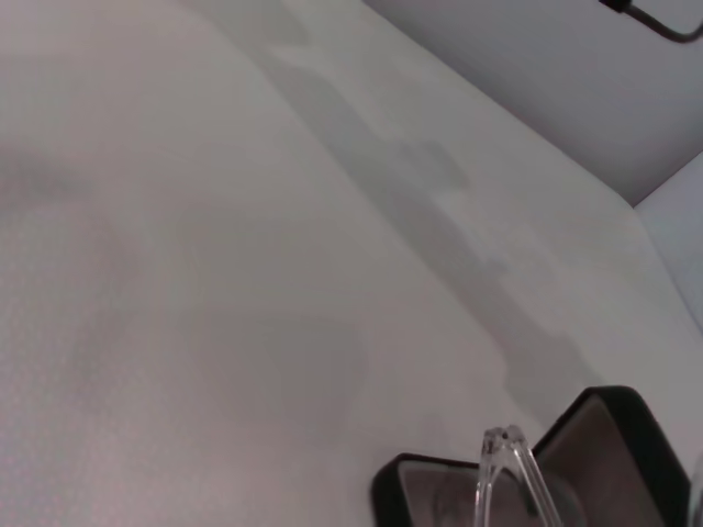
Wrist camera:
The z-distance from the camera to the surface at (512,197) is 19.3 inches.
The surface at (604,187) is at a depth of 26.7 inches.
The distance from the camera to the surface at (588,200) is 24.1 inches.
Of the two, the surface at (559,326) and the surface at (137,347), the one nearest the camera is the surface at (137,347).
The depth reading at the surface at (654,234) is 25.4 inches.
